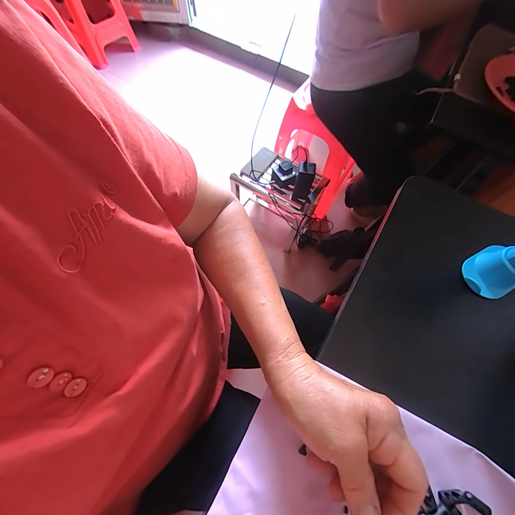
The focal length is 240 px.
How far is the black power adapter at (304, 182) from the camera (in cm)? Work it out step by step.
Edge pixels: (309, 162), (299, 202)
Actual span ≈ 14.2 cm
Span in the image = √((309 - 299)² + (202 - 162)²) = 41 px
Depth = focal length × actual span / span in the image = 240 × 14.2 / 41 = 83.1 cm
